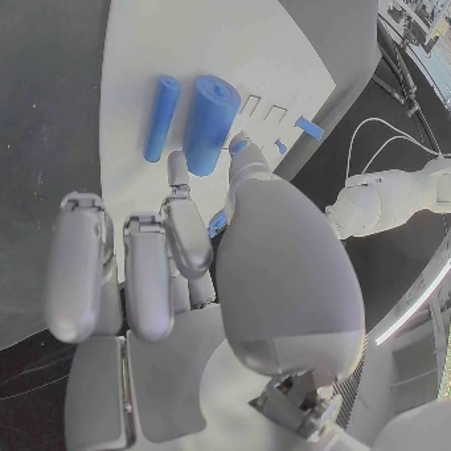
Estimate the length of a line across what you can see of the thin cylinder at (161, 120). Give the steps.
Physical size ~ 5.0 cm
Edge pixels: (153, 161), (171, 77)
Size in the image = sqrt((171 - 153)**2 + (161 - 77)**2) = 86 px
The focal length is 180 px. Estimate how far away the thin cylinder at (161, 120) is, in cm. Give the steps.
Depth = focal length * physical size / size in the image = 180 * 5.0 / 86 = 10.5 cm
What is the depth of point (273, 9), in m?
0.102
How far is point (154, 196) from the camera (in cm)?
18.4
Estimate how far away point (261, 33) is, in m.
0.114
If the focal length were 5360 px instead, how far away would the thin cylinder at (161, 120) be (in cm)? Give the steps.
Depth = focal length * physical size / size in the image = 5360 * 5.0 / 86 = 311.6 cm
